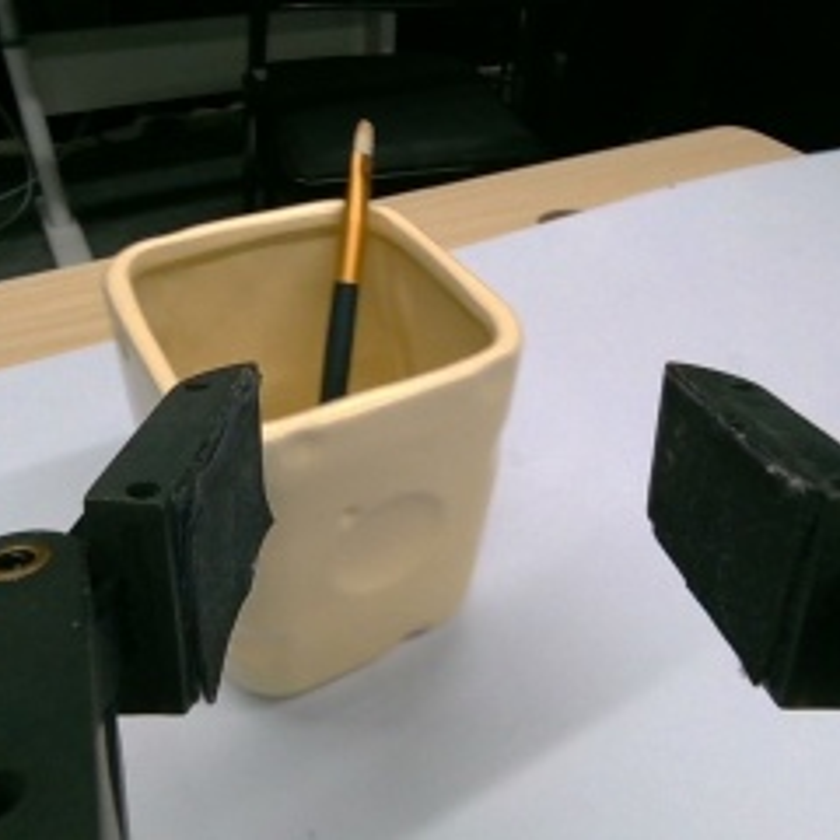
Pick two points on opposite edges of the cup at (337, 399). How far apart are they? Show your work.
Physical span ≈ 12.8 cm
Opposite edges: (271, 210), (420, 633)
Span in pixels = √((420 − 271)² + (633 − 210)²) = 448 px
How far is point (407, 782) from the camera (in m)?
0.20
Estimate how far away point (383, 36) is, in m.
1.68
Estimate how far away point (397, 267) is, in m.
0.21
